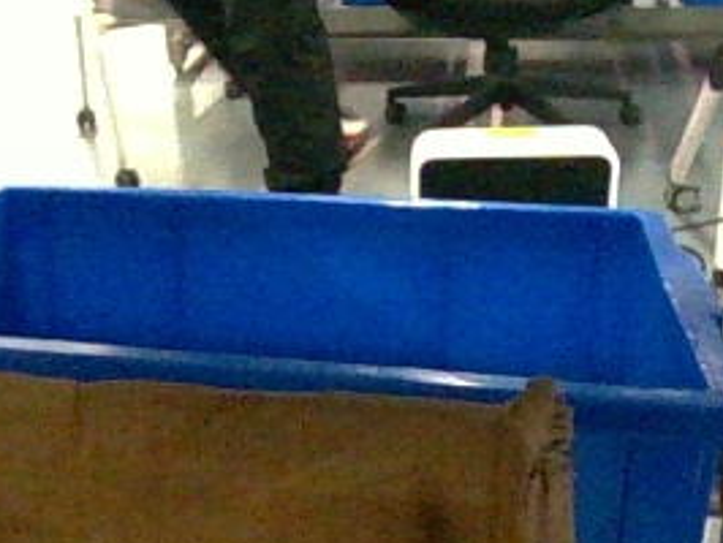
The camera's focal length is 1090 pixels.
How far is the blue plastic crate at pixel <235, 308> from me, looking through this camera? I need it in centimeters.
77 cm.
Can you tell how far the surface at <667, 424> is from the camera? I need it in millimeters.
410 mm.
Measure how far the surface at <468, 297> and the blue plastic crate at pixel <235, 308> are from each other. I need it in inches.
7 in.
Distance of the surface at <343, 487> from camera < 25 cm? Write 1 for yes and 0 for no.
0
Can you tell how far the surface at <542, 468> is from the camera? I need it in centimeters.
26 cm.
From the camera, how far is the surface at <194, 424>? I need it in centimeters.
33 cm.
